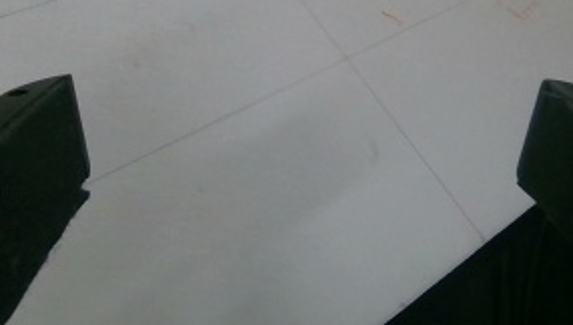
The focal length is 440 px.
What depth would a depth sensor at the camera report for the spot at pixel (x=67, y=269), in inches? 6.3
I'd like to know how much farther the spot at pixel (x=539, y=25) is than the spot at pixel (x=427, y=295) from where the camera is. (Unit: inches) 2.9
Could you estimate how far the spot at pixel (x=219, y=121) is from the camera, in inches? 7.6
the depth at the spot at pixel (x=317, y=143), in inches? 7.9
